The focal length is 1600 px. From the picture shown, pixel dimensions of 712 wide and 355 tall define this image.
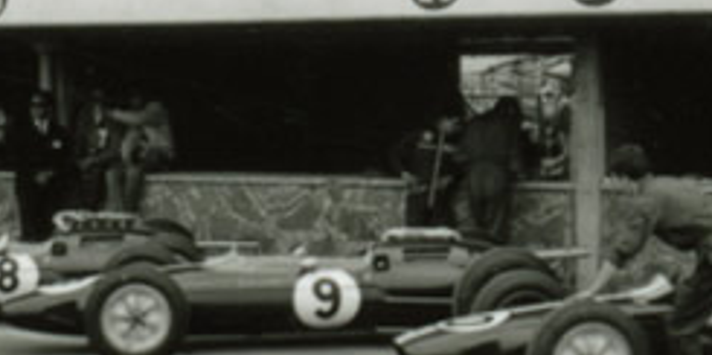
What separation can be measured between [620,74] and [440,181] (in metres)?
2.12

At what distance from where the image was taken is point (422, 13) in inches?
578

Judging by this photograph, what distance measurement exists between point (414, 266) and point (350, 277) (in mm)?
503

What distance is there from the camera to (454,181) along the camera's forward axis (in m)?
15.2

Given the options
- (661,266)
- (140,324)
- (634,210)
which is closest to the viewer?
(634,210)

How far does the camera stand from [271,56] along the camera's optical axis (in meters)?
19.9

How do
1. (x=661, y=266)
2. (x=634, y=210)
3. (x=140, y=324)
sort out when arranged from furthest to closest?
(x=661, y=266)
(x=140, y=324)
(x=634, y=210)

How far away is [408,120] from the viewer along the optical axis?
1950 cm

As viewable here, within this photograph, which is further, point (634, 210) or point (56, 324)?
point (56, 324)

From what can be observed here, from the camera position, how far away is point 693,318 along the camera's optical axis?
31.2ft

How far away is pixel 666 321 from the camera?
9643mm

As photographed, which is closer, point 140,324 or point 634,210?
point 634,210

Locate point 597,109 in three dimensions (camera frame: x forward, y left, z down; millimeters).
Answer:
(15072, -2285, -647)

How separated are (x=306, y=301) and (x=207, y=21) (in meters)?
4.65

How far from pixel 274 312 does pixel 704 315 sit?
373 cm

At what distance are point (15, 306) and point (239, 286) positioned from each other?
1.64 metres

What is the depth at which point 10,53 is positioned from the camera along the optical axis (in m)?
21.5

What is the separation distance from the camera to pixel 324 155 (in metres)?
19.8

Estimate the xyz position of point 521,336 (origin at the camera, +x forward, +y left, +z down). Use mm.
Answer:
(9703, -1007, 963)

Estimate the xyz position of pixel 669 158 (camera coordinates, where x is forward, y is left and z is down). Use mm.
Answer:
(18155, -3587, -216)

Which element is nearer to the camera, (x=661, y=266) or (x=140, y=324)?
(x=140, y=324)

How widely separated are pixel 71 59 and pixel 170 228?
511 cm

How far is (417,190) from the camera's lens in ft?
50.1
